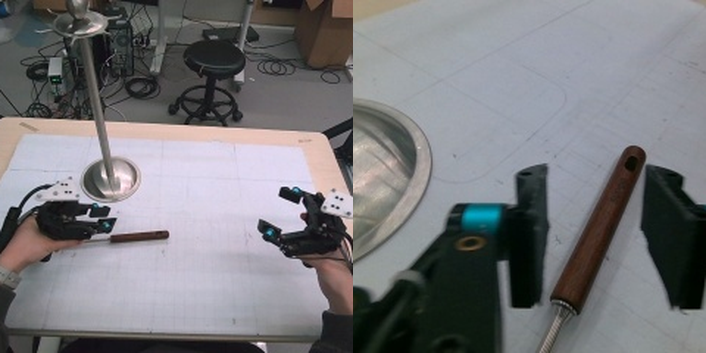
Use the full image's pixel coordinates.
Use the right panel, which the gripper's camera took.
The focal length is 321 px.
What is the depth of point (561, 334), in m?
0.159
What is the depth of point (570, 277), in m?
0.163
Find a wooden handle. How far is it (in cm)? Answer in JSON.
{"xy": [599, 228], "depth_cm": 18.5}
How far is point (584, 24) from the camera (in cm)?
38.6
